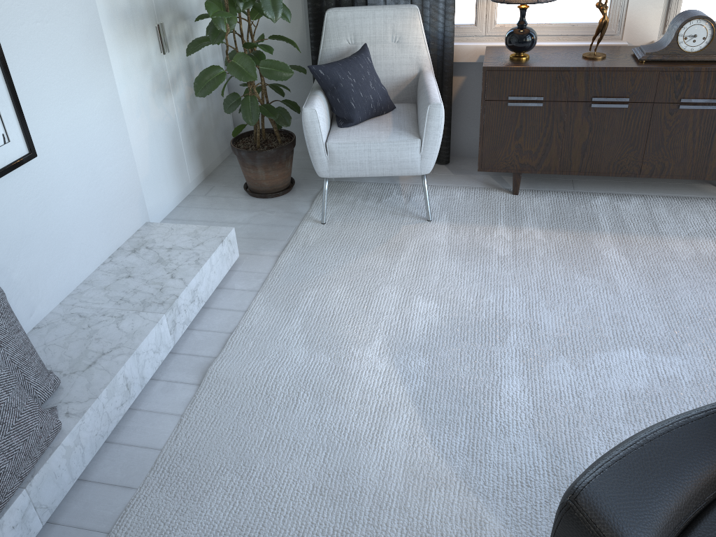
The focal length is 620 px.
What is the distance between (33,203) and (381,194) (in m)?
1.56

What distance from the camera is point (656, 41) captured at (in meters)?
2.86

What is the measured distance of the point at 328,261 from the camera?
248 cm

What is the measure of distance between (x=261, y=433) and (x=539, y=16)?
7.63ft

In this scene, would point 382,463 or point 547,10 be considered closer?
point 382,463

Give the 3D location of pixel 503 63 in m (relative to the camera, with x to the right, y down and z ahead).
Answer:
(0.62, -0.77, 2.64)

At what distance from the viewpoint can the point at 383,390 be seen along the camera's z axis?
1828mm

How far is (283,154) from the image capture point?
2933 millimetres

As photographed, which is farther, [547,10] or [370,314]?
[547,10]

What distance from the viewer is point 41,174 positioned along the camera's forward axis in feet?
6.34

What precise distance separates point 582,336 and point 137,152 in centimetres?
190

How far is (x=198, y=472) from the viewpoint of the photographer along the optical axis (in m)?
1.61

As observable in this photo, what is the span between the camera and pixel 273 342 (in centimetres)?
205

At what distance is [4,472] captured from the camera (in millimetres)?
1349

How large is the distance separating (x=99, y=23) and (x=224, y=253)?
0.92 m

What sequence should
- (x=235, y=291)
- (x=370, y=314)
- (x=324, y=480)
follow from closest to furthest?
(x=324, y=480), (x=370, y=314), (x=235, y=291)

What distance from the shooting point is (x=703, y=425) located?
112cm

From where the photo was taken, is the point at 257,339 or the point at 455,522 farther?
the point at 257,339

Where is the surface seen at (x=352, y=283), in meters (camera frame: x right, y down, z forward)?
(-0.02, 0.15, 2.34)

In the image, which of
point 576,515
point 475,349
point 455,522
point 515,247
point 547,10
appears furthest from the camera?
point 547,10

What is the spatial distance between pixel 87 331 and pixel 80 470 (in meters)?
0.46

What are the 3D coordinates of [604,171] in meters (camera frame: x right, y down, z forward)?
(1.09, -0.32, 2.74)

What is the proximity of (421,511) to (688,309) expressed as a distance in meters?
1.22
